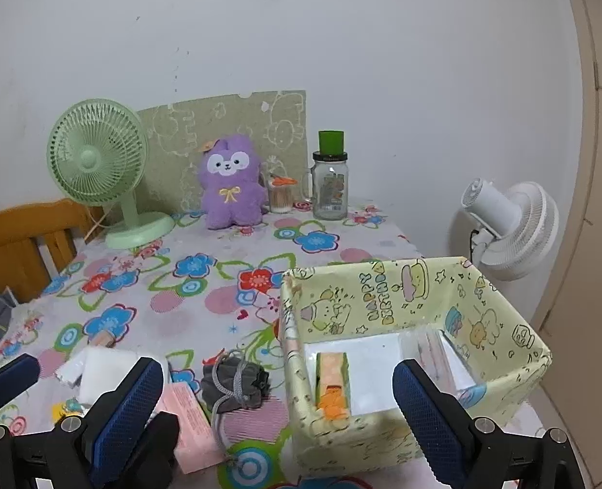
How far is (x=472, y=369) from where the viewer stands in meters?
0.24

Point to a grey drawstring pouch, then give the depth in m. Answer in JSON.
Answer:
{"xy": [239, 381], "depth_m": 0.227}

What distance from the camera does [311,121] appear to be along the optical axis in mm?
677

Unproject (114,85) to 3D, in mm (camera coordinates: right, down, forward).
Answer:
(-444, -413, 557)

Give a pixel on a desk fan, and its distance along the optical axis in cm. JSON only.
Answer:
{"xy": [98, 161], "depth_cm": 43.2}

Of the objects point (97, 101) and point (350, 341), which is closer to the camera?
point (350, 341)

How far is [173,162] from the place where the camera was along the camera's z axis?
673 mm

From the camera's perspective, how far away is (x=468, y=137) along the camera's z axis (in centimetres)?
72.3

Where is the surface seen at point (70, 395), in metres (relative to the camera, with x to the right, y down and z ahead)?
(-0.255, 0.161, 0.225)

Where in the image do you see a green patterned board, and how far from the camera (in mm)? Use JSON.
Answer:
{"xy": [227, 122], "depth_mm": 653}

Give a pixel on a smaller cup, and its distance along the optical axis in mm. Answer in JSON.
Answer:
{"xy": [280, 192], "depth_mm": 656}

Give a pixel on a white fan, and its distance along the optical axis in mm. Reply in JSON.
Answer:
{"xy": [507, 229], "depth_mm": 634}

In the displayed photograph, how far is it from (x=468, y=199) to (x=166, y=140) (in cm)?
76.5

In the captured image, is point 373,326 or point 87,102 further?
point 87,102

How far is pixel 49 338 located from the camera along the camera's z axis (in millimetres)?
301

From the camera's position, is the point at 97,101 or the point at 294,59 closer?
the point at 97,101

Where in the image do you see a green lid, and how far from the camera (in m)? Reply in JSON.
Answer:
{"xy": [331, 142], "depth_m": 0.572}

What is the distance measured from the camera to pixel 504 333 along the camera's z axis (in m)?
0.21

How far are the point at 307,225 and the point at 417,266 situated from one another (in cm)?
35.4

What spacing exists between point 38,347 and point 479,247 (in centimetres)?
95.6

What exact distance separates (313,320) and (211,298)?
17.5cm

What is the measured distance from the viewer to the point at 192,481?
0.17 m

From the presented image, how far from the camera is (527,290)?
3.323 feet
